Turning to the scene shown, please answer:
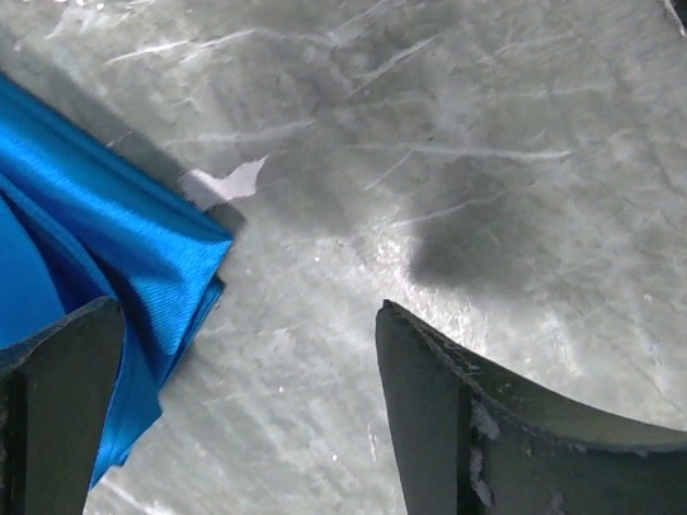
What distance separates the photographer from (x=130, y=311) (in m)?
0.20

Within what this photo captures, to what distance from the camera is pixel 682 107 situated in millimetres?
128

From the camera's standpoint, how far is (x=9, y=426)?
0.08 m

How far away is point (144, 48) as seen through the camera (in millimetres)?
164

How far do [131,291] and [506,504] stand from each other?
0.16 meters

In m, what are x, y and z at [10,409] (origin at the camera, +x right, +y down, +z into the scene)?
(-0.052, 0.024, 0.080)

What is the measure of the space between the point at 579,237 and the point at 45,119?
0.18 meters

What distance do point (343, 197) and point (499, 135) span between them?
0.05m

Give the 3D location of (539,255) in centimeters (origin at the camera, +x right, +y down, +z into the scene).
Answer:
(5.0, -0.1, 15.1)

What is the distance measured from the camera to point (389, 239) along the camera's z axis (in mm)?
163

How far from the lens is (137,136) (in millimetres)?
178

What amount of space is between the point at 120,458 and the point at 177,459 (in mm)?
39

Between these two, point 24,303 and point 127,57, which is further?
point 24,303

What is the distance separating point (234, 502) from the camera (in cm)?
23.7

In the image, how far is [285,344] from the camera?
7.55 inches

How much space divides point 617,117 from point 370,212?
6.4 centimetres

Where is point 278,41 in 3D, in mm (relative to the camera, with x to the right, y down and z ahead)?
(-18, -60, 149)

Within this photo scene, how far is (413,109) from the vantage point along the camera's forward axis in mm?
146

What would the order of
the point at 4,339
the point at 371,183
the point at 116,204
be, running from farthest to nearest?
the point at 4,339 > the point at 116,204 > the point at 371,183

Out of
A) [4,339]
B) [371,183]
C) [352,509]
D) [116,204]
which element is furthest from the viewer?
[4,339]

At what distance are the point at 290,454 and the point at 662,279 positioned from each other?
5.49 inches

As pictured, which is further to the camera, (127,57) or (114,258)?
(114,258)

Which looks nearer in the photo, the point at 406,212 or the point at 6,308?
the point at 406,212
